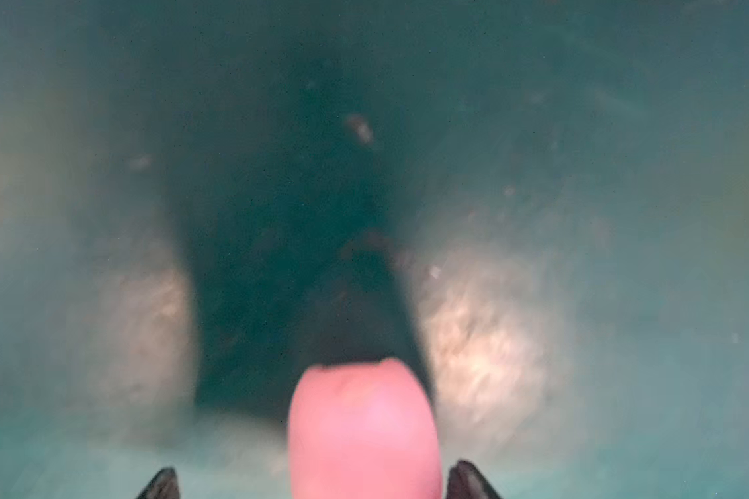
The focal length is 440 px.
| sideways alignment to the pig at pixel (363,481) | right by 1.0 cm |
